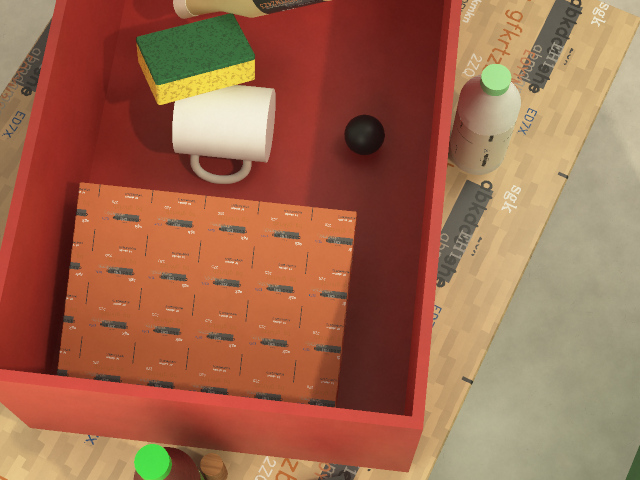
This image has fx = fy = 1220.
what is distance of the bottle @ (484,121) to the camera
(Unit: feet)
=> 4.1 feet.
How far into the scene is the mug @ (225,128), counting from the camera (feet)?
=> 4.3 feet.
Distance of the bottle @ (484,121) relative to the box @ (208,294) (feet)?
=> 1.1 feet.
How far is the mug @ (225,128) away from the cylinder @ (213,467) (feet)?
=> 1.2 feet.
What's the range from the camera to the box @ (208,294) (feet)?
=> 4.1 feet.
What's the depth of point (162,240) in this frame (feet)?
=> 4.1 feet.
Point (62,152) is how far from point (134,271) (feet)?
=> 0.5 feet.
